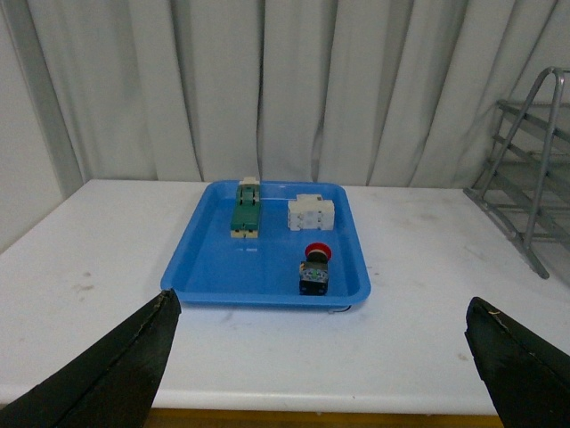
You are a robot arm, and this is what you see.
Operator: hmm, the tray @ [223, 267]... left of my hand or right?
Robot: Left
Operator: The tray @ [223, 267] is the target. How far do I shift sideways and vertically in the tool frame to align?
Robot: Left 98 millimetres, then down 249 millimetres
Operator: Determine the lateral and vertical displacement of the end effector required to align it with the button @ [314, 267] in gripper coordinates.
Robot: Right 31 millimetres, then down 219 millimetres
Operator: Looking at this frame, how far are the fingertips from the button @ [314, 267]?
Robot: 371 millimetres
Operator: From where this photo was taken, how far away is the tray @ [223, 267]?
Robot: 518 millimetres
